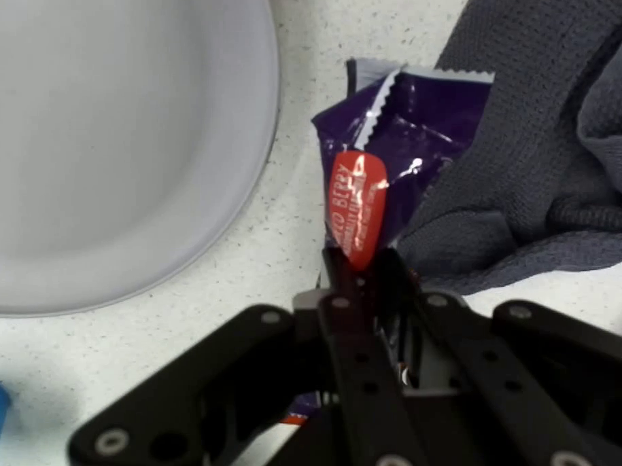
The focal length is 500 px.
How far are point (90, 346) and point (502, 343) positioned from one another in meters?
0.289

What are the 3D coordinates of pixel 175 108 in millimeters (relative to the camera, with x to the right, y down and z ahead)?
(-68, -63, 245)

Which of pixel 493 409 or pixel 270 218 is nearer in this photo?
pixel 493 409

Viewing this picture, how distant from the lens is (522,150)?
285 mm

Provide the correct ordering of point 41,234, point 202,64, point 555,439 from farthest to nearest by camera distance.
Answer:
point 41,234 → point 202,64 → point 555,439

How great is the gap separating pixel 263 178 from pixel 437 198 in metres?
0.108

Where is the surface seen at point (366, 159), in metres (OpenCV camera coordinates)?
(0.016, -0.021, 0.142)

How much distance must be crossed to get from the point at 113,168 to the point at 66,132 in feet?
0.093

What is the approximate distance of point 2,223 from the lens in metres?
0.256

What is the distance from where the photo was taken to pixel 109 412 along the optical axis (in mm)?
86

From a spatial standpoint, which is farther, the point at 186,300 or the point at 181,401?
the point at 186,300

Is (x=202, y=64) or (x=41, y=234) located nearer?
(x=202, y=64)

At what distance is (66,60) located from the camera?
0.222m

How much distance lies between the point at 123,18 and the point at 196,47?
3.5 cm

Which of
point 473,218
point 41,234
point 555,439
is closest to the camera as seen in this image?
point 555,439

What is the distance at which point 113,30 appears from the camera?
0.721ft

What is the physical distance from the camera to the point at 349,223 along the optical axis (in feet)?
0.492

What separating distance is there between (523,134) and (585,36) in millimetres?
54

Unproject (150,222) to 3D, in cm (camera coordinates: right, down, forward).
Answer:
(-9.1, -0.6, 27.4)

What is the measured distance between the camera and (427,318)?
118 millimetres

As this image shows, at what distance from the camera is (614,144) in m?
0.252

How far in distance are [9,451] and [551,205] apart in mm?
416

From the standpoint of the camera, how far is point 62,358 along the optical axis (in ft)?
1.045
